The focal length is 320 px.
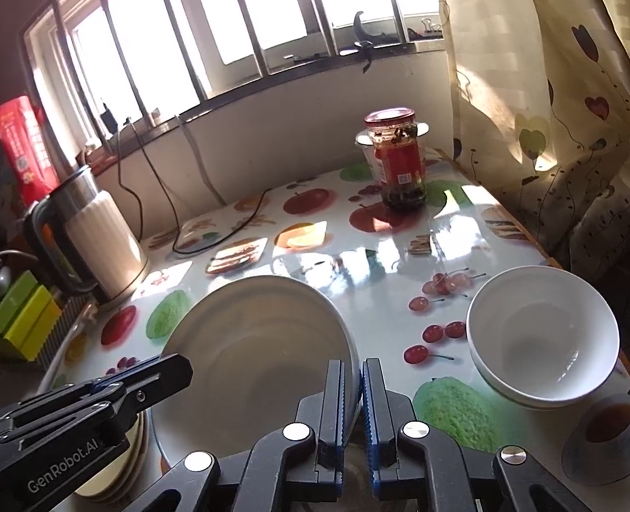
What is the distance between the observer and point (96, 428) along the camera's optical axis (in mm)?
75

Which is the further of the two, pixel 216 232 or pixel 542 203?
pixel 216 232

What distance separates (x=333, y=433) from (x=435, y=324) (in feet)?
0.696

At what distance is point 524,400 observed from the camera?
0.438ft

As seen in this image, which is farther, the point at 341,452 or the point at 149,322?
the point at 149,322

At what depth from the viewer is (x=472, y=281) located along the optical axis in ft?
0.927

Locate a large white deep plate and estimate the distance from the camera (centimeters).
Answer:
(256, 363), 16.2 centimeters

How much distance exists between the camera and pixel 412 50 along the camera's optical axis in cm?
50.7

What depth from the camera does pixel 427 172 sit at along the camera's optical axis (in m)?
0.502

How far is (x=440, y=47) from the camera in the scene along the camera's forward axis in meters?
0.498

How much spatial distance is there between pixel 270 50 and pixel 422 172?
1.442 ft

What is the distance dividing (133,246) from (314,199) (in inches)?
13.37

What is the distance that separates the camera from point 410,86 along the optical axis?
0.545 metres

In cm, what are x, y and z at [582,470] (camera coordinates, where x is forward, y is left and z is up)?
(11.3, -17.4, -13.9)

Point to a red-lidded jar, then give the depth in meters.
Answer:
(399,163), 0.379 meters

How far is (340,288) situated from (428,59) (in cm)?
50.3

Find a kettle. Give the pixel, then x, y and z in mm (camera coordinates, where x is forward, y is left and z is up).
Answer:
(97, 245), at (438, 366, 27)

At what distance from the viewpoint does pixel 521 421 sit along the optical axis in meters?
0.164

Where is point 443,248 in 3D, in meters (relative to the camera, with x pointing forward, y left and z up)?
(0.337, -0.144, 0.010)

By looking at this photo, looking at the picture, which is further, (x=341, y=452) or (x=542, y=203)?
(x=542, y=203)
